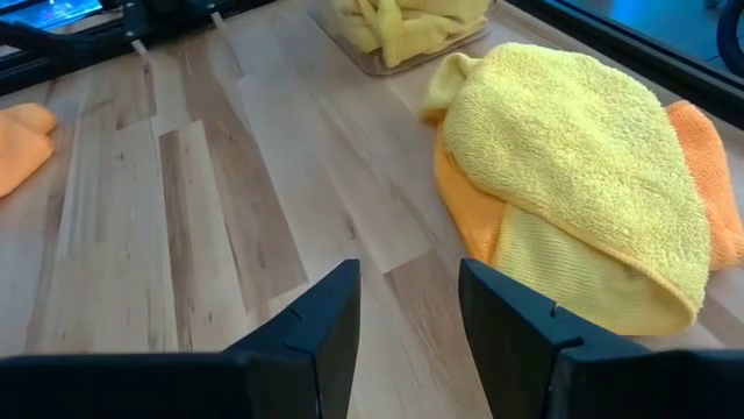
Operator: What gripper opening do I need for the yellow towel at (559, 139)?
Robot: about 0.114 meters
Operator: Measure how far the yellow towel at (559, 139) and the orange microfiber towel at (701, 143) are from each other.
Robot: about 0.096 meters
